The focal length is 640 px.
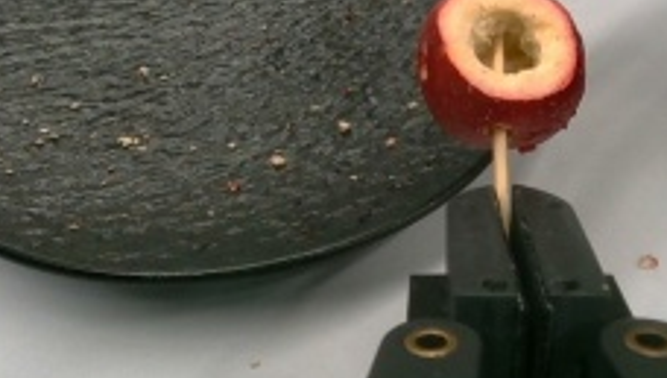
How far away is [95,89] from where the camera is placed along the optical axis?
236mm

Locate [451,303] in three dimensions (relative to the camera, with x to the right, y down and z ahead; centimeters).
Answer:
(1.5, 1.4, 7.8)

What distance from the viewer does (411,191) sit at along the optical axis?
0.600ft

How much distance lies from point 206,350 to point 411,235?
0.222ft

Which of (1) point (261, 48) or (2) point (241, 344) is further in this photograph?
(1) point (261, 48)

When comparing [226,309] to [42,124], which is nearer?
[226,309]

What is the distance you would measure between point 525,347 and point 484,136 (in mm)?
33

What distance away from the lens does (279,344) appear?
0.572 feet

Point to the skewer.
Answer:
(498, 165)

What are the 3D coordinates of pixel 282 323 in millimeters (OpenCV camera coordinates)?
(-13, 37, 179)

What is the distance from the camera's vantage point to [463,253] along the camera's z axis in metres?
0.085

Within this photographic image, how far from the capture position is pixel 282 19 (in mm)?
264

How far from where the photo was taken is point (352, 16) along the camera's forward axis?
0.263m

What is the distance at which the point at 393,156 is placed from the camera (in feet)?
0.656

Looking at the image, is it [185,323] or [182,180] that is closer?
[185,323]

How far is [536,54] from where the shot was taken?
0.091 meters

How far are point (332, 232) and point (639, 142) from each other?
12.4 cm
